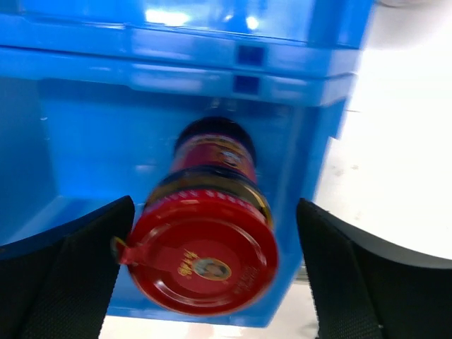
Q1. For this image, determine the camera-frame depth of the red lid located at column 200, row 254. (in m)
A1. Approximately 0.112 metres.

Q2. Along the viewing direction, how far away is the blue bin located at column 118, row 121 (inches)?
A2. 9.0 inches or so.

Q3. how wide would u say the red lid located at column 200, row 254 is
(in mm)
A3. About 63 millimetres across.

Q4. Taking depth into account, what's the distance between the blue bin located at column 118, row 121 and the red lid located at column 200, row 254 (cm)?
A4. roughly 16.0 centimetres

